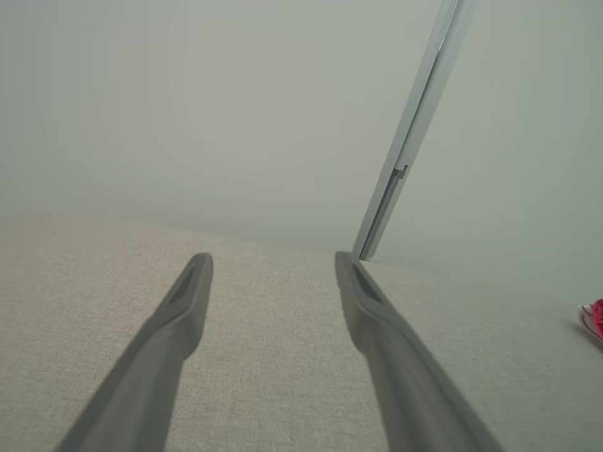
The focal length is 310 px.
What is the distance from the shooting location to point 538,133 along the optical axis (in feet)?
2.53

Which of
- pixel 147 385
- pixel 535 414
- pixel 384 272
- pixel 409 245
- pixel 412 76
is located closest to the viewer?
pixel 147 385

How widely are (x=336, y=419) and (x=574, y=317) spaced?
527 millimetres

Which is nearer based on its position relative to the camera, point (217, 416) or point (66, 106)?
point (217, 416)

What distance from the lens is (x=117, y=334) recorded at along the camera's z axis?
0.24 metres

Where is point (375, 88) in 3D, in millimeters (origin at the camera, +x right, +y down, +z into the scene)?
(157, -293, 679)

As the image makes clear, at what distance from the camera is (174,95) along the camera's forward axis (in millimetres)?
620

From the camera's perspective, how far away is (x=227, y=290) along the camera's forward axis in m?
0.33

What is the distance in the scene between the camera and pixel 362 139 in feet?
2.35

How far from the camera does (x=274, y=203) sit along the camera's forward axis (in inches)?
29.15

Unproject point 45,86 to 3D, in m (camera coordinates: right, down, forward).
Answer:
(-0.508, -0.280, 0.571)

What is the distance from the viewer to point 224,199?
28.24 inches

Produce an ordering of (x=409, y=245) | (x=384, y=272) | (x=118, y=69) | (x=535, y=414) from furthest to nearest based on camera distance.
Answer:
(x=409, y=245)
(x=118, y=69)
(x=384, y=272)
(x=535, y=414)

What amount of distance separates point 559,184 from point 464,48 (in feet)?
1.46

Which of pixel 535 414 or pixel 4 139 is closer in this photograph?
pixel 535 414

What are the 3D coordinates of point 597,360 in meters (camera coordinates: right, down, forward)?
(0.388, 0.176, 0.405)

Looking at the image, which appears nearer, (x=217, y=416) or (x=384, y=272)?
(x=217, y=416)

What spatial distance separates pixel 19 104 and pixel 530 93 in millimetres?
1102

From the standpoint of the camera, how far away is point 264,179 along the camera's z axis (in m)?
0.71

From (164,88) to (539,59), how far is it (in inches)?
31.86

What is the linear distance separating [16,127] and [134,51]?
0.30m

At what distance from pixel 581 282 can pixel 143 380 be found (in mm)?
1274

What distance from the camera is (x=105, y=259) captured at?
1.087 ft
